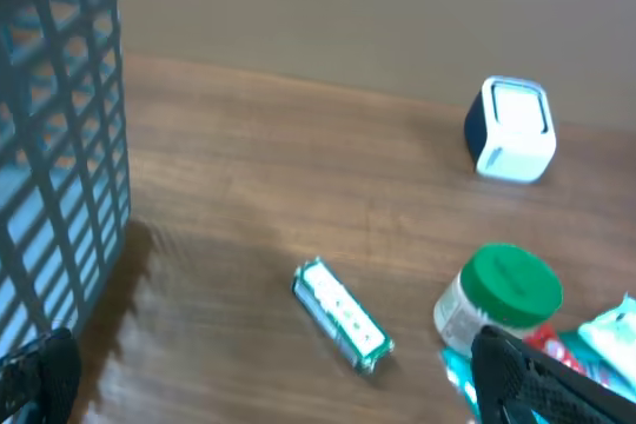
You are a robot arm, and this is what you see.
Would you say the gum pack is wider than 2.2 cm? True or false?
true
In the picture, would the grey basket at (x=6, y=153) be moved right or left to get to the gum pack?
right
To place the white barcode scanner at the gum pack, which direction across the image would it travel, left or right?
left
Toward which side of the frame must the grey basket at (x=6, y=153) be moved to get to the green-lidded bottle? Say left or right.
right
To get to the white barcode scanner, which way along the depth axis does the green-lidded bottle move, closer to the camera or farther from it?
farther
Depth relative to the camera, the grey basket at (x=6, y=153) vs the green-lidded bottle: closer or farther?
closer
With respect to the camera, is the white barcode scanner moved farther or closer when it's brought to the gum pack?
closer
With respect to the image's vertical axis, is the white barcode scanner displaced down or up from the green-lidded bottle?
up
